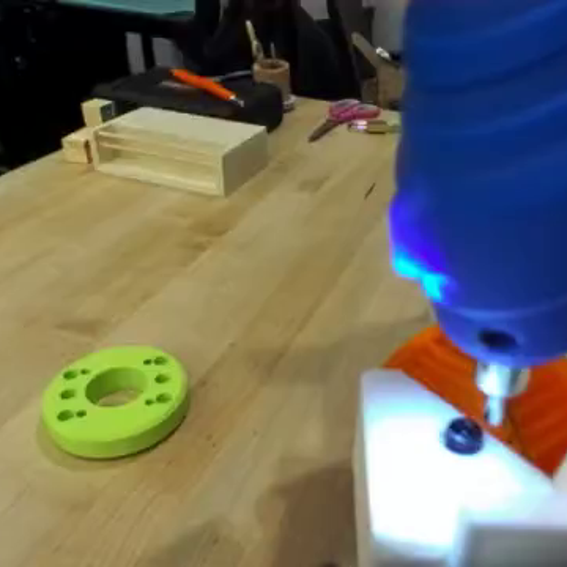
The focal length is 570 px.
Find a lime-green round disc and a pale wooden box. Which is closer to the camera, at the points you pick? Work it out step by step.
Lime-green round disc: pixel (117, 400), depth ≈ 38.1 cm
Pale wooden box: pixel (166, 147), depth ≈ 67.8 cm
Depths: 38.1 < 67.8
Closer: lime-green round disc
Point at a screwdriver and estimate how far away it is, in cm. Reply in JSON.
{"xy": [526, 159], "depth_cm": 9.8}
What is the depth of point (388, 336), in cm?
45.8
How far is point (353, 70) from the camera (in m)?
1.496
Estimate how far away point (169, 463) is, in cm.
34.6
